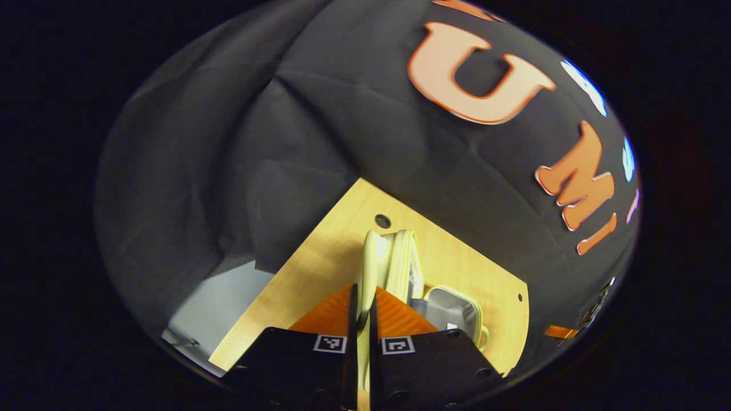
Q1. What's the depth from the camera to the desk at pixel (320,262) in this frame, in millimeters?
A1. 400

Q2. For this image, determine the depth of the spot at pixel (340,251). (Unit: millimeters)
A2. 448

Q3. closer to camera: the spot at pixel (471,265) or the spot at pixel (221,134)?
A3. spot at pixel (221,134)

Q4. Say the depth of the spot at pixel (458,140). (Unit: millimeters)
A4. 421

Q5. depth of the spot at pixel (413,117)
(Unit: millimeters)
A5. 445

